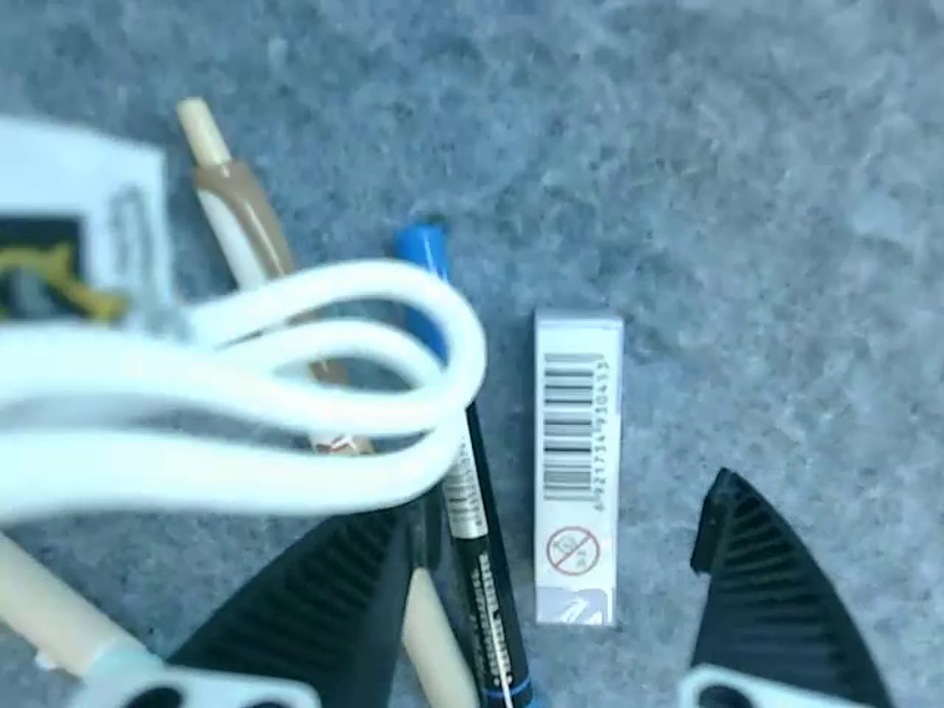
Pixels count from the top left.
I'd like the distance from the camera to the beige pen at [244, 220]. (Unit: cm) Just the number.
12.4
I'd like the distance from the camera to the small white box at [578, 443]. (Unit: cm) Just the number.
12.4
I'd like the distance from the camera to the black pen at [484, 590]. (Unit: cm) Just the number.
13.7
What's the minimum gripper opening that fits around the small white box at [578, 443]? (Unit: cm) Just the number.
1.6
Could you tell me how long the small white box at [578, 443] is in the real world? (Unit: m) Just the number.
0.062
